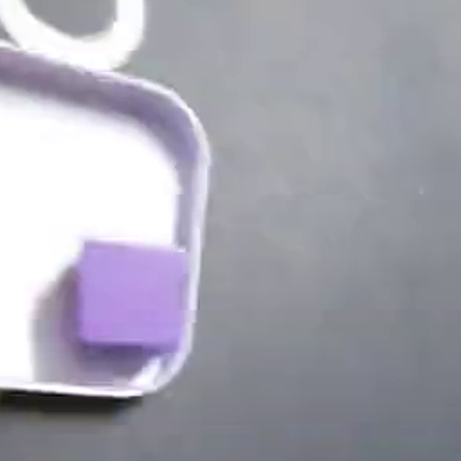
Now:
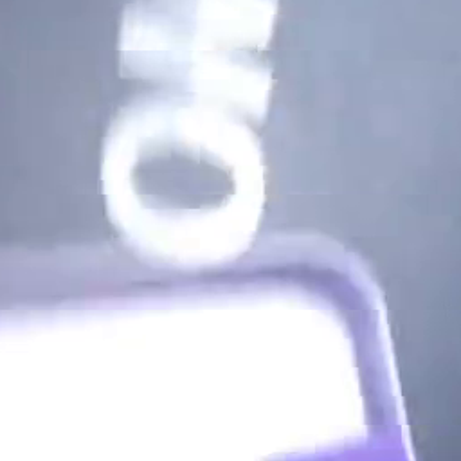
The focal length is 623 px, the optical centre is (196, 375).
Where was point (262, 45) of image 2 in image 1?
out of view
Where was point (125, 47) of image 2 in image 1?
out of view
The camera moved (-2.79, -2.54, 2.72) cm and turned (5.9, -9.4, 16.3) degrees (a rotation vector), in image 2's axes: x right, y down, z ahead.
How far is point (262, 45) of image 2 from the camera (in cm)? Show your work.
Same point in image 1: out of view, so can't triangulate
Depth ≈ 16.5 cm
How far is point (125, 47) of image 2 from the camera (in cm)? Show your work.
Same point in image 1: out of view, so can't triangulate
Depth ≈ 15.8 cm
